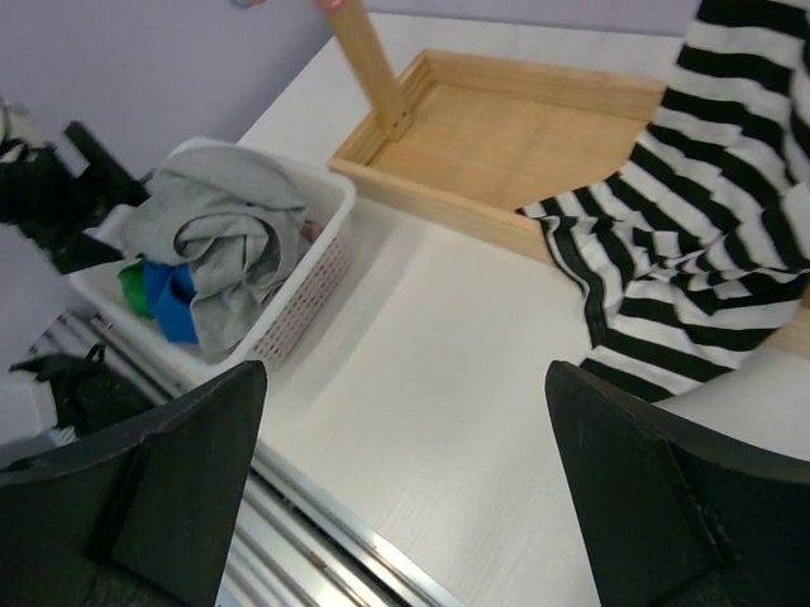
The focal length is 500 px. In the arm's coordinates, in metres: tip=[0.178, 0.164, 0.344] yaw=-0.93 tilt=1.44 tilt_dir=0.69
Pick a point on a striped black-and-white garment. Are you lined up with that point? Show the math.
Striped black-and-white garment: at (715, 266)
Where the gripper would land if lowered vertically: (541, 529)
Gap right in the image: about 0.150 m
Gap up in the image: about 0.130 m
Image right, in the arm's axes = (cos(yaw), sin(yaw)) = (cos(-0.93), sin(-0.93)) = (0.598, -0.802)
Image up, in the arm's axes = (-sin(yaw), cos(yaw)) = (0.802, 0.598)
Move = gap right * image right + gap up * image up = 0.150 * (0.598, -0.802) + 0.130 * (0.802, 0.598) = (0.194, -0.043) m
Goal = tip + move = (0.178, 0.164) + (0.194, -0.043) = (0.372, 0.121) m
Distance to move = sqrt(0.194^2 + (-0.043)^2) = 0.199 m
Lined up (within 0.02 m)? 0.199 >= 0.02, so no
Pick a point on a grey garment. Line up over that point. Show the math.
Grey garment: at (223, 211)
Where the gripper would land if lowered vertically: (541, 529)
Gap right in the image: about -0.257 m
Gap up in the image: about 0.291 m
Image right, in the arm's axes = (cos(yaw), sin(yaw)) = (cos(-0.93), sin(-0.93)) = (0.598, -0.802)
Image up, in the arm's axes = (-sin(yaw), cos(yaw)) = (0.802, 0.598)
Move = gap right * image right + gap up * image up = -0.257 * (0.598, -0.802) + 0.291 * (0.802, 0.598) = (0.080, 0.380) m
Goal = tip + move = (0.178, 0.164) + (0.080, 0.380) = (0.258, 0.544) m
Distance to move = sqrt(0.080^2 + 0.380^2) = 0.388 m
Lined up already (within 0.02 m)? 0.388 >= 0.02, so no
